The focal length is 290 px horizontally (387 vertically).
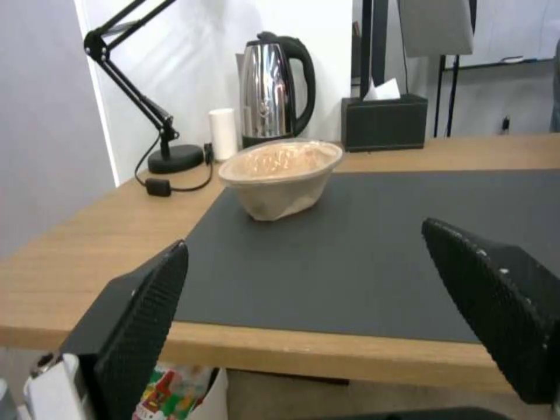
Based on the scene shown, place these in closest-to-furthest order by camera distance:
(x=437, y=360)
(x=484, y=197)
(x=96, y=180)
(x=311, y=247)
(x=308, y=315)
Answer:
1. (x=437, y=360)
2. (x=308, y=315)
3. (x=311, y=247)
4. (x=484, y=197)
5. (x=96, y=180)

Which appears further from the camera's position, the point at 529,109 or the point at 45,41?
the point at 529,109

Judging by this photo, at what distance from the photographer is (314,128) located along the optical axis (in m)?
0.85

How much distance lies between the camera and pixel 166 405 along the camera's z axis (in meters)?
0.74

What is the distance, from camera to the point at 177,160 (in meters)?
0.70

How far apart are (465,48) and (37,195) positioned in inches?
77.17

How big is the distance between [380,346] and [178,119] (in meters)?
0.87

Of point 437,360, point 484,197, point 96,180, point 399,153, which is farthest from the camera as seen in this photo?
point 96,180

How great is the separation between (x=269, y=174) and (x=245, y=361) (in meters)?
0.30

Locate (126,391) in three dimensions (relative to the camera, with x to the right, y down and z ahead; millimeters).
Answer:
(-41, 36, 76)

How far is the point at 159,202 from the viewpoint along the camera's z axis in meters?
0.54

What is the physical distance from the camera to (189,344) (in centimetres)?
23.6

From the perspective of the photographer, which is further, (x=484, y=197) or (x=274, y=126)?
(x=274, y=126)

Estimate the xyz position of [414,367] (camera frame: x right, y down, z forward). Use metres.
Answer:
(0.099, 0.085, 0.207)

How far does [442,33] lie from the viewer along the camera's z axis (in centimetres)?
160.0

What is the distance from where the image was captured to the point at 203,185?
0.59 metres

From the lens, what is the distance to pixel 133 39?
870 mm

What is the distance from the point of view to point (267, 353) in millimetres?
225

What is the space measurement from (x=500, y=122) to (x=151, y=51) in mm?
3002

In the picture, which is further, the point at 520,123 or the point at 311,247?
the point at 520,123

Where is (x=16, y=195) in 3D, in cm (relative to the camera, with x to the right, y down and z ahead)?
(-71.5, -3.8, 76.2)

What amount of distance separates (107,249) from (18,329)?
137mm

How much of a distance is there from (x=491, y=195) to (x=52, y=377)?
559 millimetres
